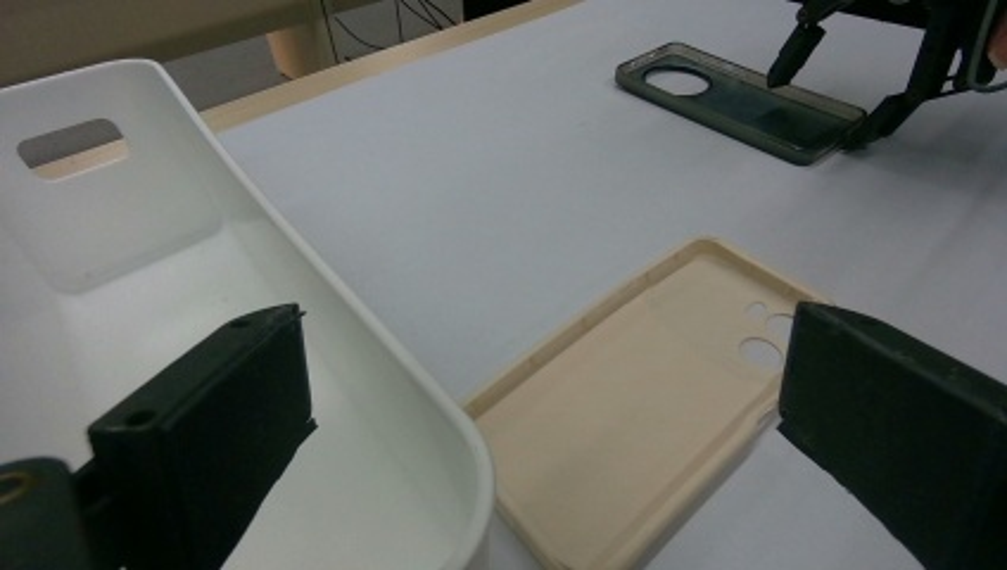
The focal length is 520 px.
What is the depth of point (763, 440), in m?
0.197
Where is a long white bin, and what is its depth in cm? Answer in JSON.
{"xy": [153, 250], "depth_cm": 28.5}
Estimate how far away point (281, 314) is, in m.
0.086
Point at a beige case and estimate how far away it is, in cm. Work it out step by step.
Pixel: (621, 419)
Edges: (585, 314), (718, 478)
Size in the image = √((718 - 585)² + (478 - 314)²) = 211 px
True size ≈ 8.7 cm
Distance = focal length · true size / size in the image = 520 · 8.7 / 211 = 21.4 cm
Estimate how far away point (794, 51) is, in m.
0.340
